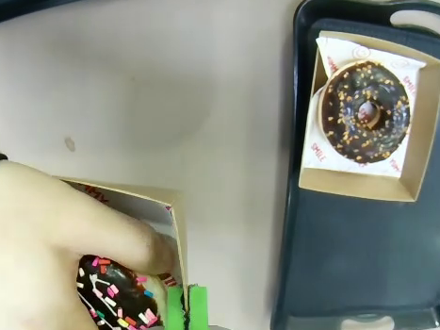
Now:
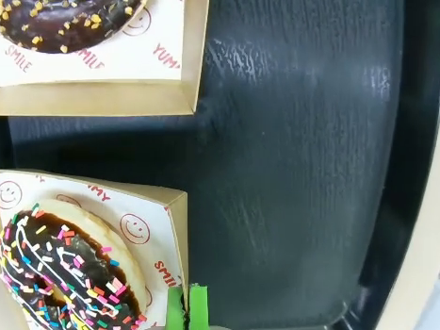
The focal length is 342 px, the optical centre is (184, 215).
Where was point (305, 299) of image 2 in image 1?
[425, 291]
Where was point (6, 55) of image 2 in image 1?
[311, 148]
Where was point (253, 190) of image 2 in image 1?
[415, 231]
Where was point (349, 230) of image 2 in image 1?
out of view
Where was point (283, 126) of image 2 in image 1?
[433, 199]
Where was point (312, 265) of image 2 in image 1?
[432, 270]
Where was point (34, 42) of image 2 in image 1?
[357, 159]
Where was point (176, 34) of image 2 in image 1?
[401, 154]
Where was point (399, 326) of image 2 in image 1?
out of view
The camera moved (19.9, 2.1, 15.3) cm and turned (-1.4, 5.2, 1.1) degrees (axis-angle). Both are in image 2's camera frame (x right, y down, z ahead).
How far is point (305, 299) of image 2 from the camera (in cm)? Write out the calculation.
Same point in image 1: (425, 291)
Lens distortion: too large to triangulate
Estimated depth: about 25.6 cm
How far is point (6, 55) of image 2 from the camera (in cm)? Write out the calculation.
Same point in image 1: (311, 148)
Lens distortion: too large to triangulate
Estimated depth: about 16.6 cm
